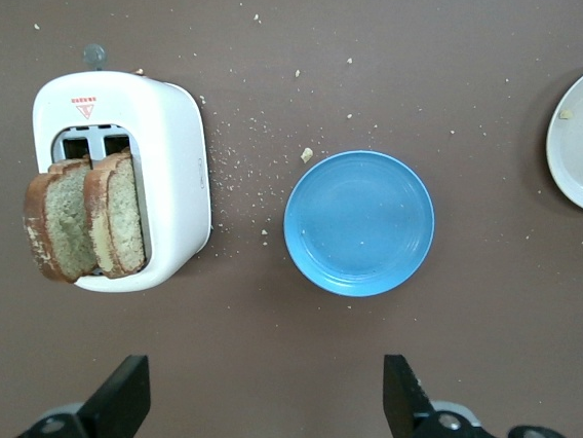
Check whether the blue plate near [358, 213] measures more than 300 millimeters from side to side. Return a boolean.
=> False
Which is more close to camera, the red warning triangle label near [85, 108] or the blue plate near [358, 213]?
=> red warning triangle label
